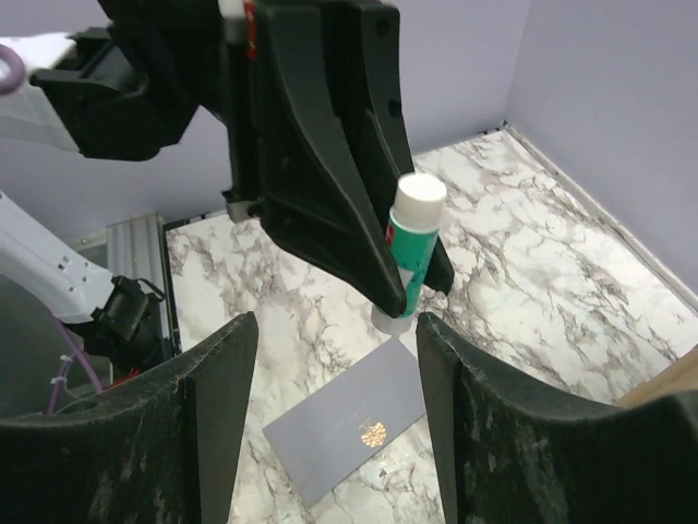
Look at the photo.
**The small white cap located at (420,197) — how far ahead of the fingertips along the approach axis? Answer in centimetres.**
3.2

**How far apart sideways are the gripper tips and the small white cap located at (420,197), and in what direction? Answer in centimetres. Count right as positive.**
3.0

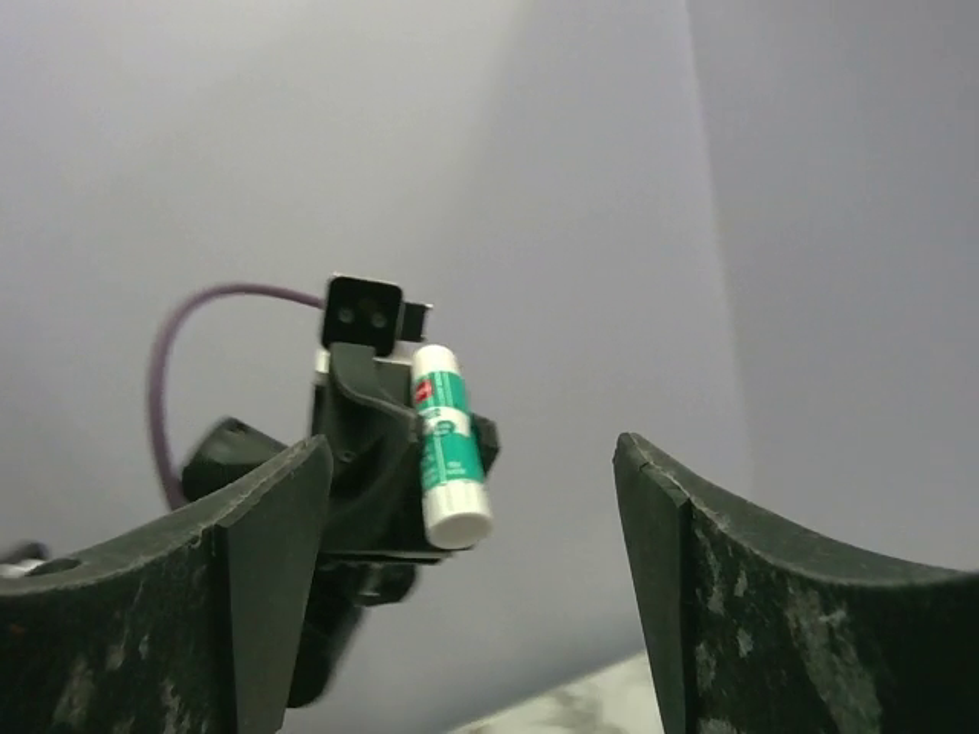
**How far apart sideways are the gripper tips and the small cylindrical glue stick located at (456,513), and in what direction? Answer in centimetres. Use signs: + is right.**
-0.5

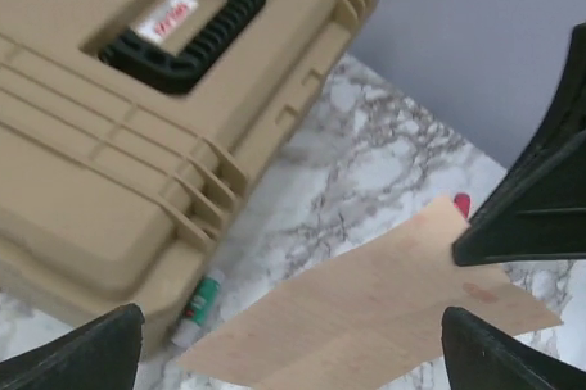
**How far apart sideways are the gripper tips and the green-and-white glue stick, and in what direction? Answer in centimetres. Use signs: + is right.**
-9.9

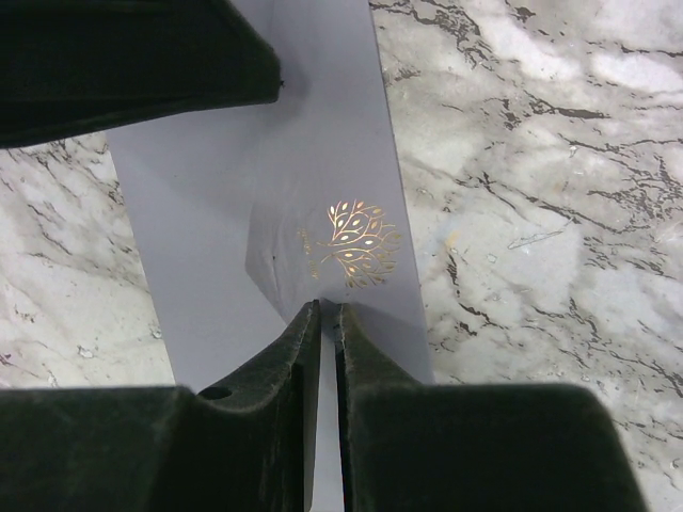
**How far apart sideways are the gripper tips and the envelope, and in what direction? Answer in centimetres. Use signs: + is right.**
-2.2

